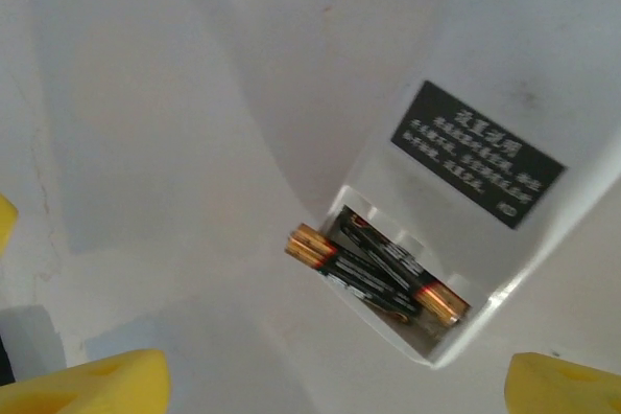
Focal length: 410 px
If tape were laid horizontally from the left edge of the picture, which would it reach only using more tape, the remote control at (543, 68) or the batteries at (376, 272)?
the remote control

After trading the spots of the remote control at (543, 68) and the batteries at (376, 272), which way would the remote control at (543, 68) have moved in the picture, right or left?
left

